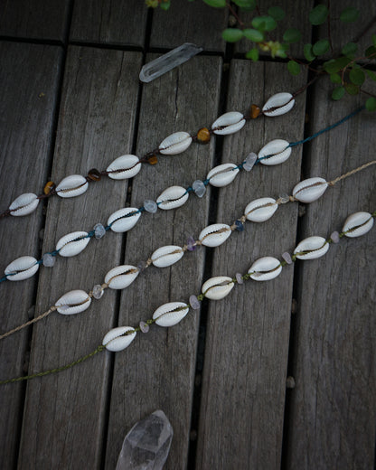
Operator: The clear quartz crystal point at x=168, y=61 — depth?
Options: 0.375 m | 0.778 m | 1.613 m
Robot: 0.375 m
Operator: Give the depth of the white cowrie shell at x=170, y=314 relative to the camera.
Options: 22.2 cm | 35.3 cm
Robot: 35.3 cm
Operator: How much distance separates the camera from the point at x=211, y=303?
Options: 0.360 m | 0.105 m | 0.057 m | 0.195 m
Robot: 0.360 m
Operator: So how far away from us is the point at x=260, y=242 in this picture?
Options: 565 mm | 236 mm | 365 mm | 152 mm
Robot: 365 mm
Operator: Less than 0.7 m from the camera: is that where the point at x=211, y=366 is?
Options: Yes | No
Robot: Yes
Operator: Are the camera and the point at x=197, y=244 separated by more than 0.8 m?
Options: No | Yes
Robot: No
